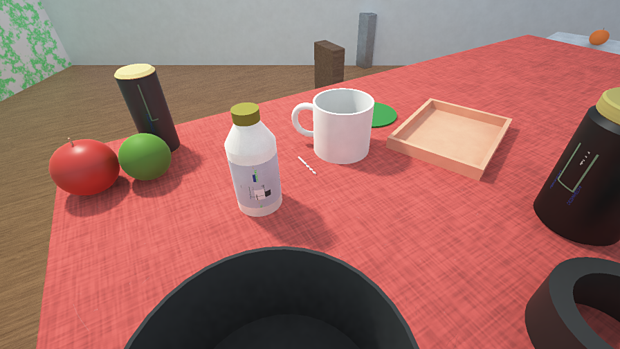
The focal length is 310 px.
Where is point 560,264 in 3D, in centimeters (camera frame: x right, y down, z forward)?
(21.7, 7.8, 26.4)

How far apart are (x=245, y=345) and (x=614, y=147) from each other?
371mm

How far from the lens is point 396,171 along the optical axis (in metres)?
0.449

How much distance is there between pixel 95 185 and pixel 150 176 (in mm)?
65

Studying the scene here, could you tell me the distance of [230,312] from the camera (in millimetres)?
254

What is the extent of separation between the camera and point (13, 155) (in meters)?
2.110

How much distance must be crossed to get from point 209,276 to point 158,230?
18.7 centimetres

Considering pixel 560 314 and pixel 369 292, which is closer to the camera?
pixel 369 292

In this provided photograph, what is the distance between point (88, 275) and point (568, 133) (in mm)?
721

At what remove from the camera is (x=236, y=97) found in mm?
2771

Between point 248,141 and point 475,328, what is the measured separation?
0.278 meters

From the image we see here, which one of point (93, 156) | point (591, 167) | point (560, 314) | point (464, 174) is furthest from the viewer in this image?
point (464, 174)

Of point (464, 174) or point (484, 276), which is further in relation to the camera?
point (464, 174)

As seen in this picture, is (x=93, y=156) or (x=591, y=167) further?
(x=93, y=156)

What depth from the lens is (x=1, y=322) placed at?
1.189m

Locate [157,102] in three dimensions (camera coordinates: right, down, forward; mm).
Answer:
(-222, -105, 445)

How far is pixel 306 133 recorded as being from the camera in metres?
0.496

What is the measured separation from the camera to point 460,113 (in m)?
0.567

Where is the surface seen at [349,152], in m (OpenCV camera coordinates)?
(0.059, -0.032, 0.454)

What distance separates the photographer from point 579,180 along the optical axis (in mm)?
309

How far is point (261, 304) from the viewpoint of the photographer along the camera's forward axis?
26.6 centimetres

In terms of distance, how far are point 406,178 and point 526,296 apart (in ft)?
0.636

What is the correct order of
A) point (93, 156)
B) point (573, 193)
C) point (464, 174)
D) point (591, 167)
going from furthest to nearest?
point (464, 174) > point (93, 156) > point (573, 193) > point (591, 167)
